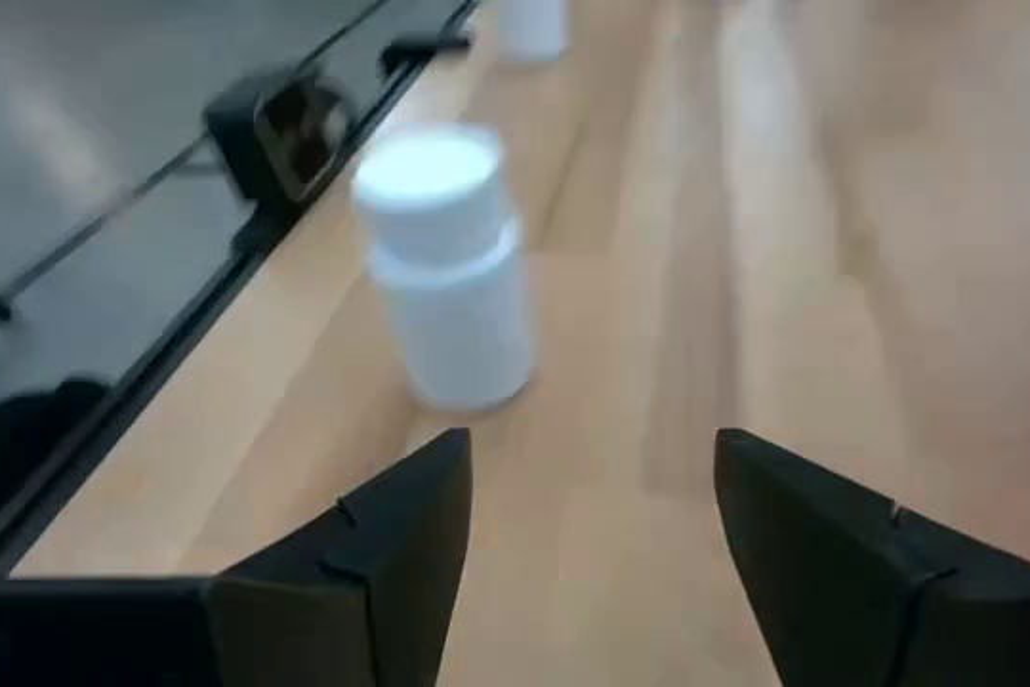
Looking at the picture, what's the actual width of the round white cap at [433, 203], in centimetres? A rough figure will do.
3 centimetres

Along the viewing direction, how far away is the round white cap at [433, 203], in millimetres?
139 millimetres

